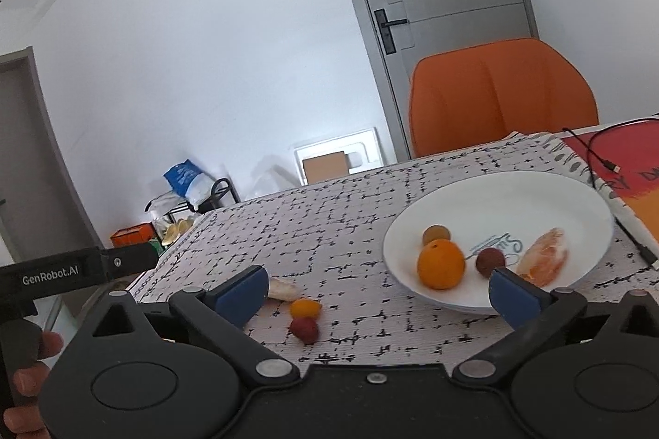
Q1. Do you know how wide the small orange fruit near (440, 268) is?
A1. 3.9 centimetres

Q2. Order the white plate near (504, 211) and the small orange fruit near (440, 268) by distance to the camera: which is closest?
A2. the small orange fruit

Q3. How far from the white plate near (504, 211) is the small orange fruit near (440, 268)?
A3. 12.1 centimetres

